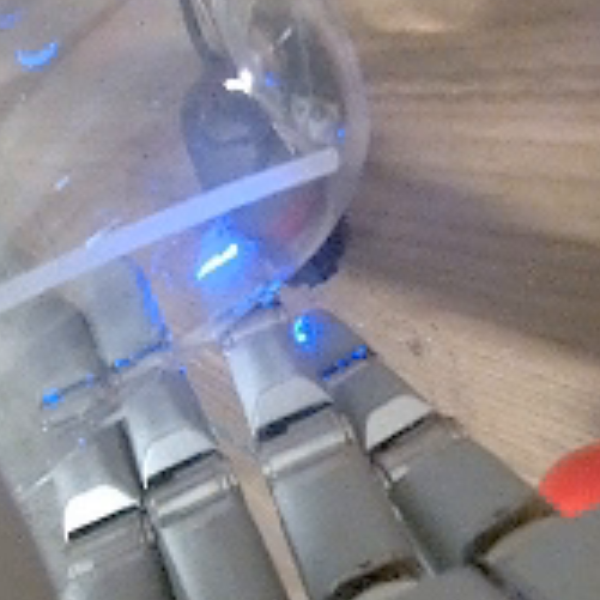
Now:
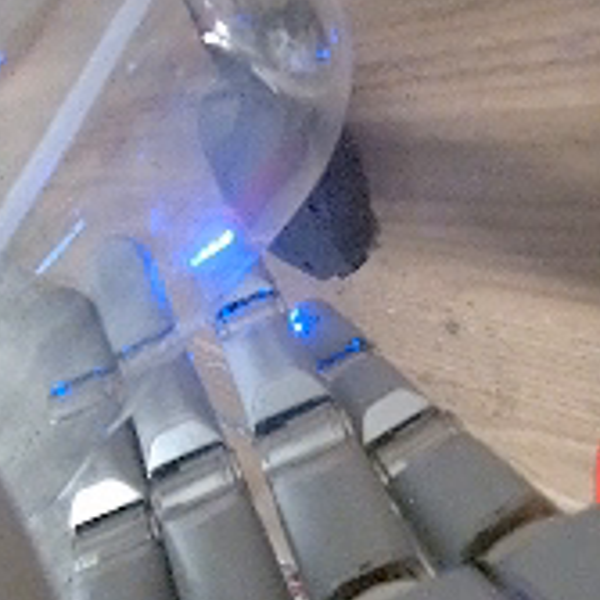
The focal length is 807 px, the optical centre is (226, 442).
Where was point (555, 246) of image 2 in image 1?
[517, 278]
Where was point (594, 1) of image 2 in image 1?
[565, 38]
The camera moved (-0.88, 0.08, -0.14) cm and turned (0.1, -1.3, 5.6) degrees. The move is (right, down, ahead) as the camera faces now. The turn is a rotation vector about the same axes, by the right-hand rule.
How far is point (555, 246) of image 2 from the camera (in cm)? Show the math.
Same point in image 1: (517, 278)
Lens distortion: small, but non-square pixels can throw off triangulation
Estimated depth ≈ 19.7 cm
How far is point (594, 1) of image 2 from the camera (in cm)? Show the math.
Same point in image 1: (565, 38)
Lens distortion: small, but non-square pixels can throw off triangulation
Estimated depth ≈ 14.4 cm
